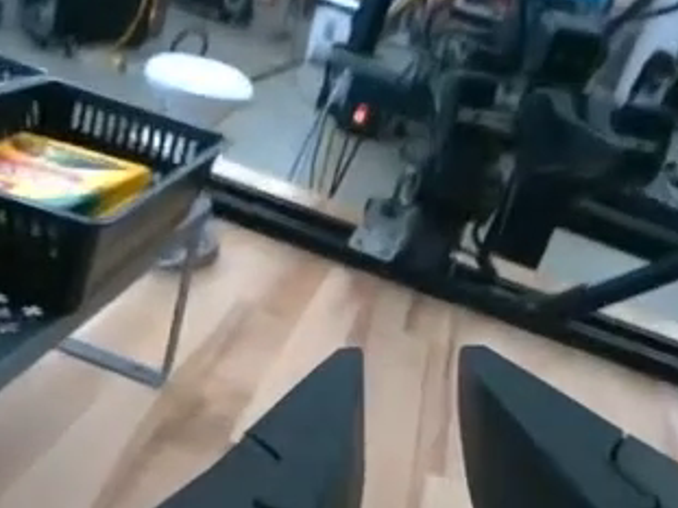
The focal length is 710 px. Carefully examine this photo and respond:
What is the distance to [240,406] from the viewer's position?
0.49 m

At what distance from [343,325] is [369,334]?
25 mm

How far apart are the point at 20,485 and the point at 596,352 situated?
22.00 inches

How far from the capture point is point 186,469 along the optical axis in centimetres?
42.6

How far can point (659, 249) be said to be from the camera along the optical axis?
3.397 feet

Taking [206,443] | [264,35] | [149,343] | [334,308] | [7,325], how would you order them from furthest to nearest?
[264,35] → [334,308] → [149,343] → [206,443] → [7,325]

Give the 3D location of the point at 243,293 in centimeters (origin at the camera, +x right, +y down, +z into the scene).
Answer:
(-8.6, 3.5, 63.8)

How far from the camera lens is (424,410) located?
1.813 feet

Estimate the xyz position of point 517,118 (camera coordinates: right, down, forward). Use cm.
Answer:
(13.2, -10.0, 52.1)

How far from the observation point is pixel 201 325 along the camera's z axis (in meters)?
0.57

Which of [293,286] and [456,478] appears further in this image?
[293,286]

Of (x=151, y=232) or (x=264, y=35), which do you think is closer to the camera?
(x=151, y=232)

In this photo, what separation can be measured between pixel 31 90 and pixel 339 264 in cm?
41.3

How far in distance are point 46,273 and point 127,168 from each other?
0.09 m

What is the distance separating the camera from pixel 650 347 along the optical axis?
76.5cm

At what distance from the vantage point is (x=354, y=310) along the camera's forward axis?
66.6cm

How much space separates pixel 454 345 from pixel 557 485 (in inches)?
23.78

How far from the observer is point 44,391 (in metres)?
0.45

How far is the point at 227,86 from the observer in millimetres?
612

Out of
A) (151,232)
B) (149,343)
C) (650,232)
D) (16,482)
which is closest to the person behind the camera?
(151,232)

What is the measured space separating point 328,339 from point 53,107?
30.3 cm

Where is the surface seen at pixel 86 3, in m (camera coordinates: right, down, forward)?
(-1.525, -1.513, 4.261)
